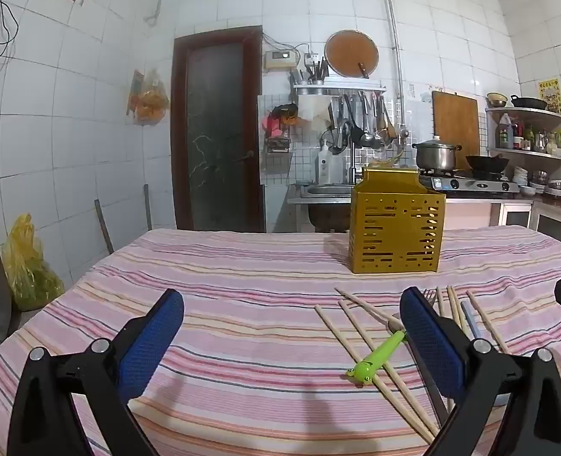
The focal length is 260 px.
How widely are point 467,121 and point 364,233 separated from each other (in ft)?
5.985

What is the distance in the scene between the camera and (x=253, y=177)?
169.0cm

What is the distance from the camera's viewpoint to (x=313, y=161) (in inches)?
64.01

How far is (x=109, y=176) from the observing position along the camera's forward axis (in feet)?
4.312

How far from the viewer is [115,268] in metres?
0.384

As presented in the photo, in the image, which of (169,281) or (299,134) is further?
(299,134)

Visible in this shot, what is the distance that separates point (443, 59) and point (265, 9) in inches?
53.23

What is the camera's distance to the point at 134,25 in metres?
1.212

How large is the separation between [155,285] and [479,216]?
4.989 ft

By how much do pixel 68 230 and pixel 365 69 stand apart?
1.971 meters

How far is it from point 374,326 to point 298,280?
14.4 centimetres

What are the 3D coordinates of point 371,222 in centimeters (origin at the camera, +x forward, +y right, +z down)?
(38.0, 13.7, -0.7)

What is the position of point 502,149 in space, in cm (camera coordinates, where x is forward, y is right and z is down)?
(136.5, 164.9, -56.9)

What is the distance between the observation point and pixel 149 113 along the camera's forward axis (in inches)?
59.76

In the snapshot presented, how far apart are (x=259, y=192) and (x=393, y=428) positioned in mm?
1635

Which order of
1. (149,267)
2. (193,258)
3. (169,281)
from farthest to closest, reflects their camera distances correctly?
(193,258), (149,267), (169,281)

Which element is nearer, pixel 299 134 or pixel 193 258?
pixel 193 258

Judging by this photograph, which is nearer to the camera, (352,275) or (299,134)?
(352,275)

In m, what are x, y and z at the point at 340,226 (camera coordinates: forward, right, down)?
(1.242, 0.286, -0.008)

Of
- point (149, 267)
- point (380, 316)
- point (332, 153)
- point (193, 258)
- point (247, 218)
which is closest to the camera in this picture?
point (380, 316)

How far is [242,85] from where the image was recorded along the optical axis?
153.5cm

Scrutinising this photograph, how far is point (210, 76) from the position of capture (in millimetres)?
1535

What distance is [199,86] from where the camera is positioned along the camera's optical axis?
1.558 metres
